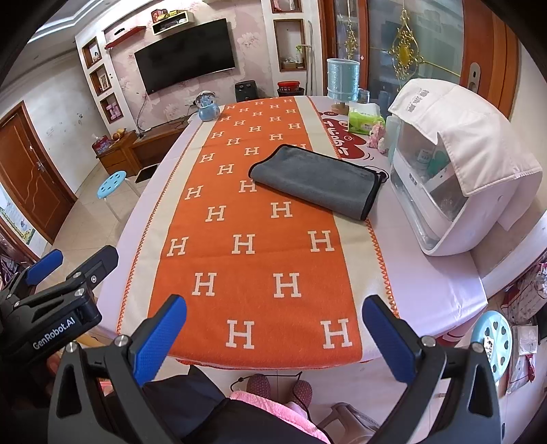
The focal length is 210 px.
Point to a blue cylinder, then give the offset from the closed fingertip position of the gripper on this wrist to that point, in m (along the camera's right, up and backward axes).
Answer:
[342,82], offset (0.269, 0.642, -0.506)

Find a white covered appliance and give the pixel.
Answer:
(458, 164)

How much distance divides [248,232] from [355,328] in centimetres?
27.0

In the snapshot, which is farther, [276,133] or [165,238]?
[276,133]

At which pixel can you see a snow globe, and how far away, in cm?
(208, 107), 81.0 cm

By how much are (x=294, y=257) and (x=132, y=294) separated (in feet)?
1.141

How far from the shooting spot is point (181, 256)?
1.326 ft

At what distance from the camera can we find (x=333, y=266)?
1.165 ft

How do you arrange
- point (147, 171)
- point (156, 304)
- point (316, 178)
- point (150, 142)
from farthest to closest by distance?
point (147, 171) > point (150, 142) > point (316, 178) > point (156, 304)

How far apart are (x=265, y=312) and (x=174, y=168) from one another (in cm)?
56.7

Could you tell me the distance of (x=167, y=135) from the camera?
191.5 cm

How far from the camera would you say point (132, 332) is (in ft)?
1.003

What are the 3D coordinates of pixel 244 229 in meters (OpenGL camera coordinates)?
(-0.062, 0.011, -0.428)

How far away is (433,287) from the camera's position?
299 millimetres

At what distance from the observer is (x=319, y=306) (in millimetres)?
315

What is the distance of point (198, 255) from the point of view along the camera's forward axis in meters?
0.400

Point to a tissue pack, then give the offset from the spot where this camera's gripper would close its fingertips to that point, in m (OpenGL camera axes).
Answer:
(364, 120), offset (0.311, 0.435, -0.468)

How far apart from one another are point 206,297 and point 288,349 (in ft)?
0.544

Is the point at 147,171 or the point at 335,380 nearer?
the point at 335,380

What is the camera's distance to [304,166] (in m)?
0.517

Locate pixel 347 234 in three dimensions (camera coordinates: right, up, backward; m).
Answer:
(0.142, 0.000, -0.393)
